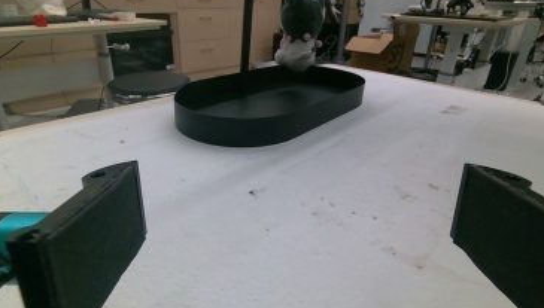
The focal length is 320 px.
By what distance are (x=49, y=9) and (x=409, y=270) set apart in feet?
5.962

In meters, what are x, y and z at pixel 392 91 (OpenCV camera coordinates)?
(0.197, -0.102, 0.532)

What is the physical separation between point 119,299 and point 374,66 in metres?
2.386

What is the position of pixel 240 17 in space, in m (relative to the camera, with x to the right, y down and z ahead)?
(-0.301, -1.311, 3.096)

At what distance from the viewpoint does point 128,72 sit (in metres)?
2.494

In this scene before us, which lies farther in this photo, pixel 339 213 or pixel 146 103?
pixel 146 103

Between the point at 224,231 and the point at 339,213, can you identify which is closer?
the point at 224,231

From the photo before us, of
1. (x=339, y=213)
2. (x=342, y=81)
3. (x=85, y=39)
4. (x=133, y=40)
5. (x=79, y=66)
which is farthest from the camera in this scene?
(x=133, y=40)

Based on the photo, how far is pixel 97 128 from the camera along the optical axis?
0.341m

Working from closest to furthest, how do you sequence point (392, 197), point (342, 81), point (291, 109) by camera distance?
point (392, 197), point (291, 109), point (342, 81)

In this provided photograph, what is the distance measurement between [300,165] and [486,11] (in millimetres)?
2140

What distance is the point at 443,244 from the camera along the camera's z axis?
0.201 metres

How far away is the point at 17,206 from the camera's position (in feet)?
0.707

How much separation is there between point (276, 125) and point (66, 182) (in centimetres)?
18.4

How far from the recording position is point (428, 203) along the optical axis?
0.242m

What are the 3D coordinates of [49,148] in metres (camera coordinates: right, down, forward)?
(-0.207, -0.006, 0.296)

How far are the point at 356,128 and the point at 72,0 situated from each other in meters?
2.009

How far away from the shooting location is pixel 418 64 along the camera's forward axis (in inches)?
149.42

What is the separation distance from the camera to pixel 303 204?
0.765 feet

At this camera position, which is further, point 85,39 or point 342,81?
point 85,39

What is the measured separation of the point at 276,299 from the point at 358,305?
0.040 meters

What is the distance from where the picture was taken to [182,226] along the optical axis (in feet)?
0.671

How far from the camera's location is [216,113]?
392 millimetres
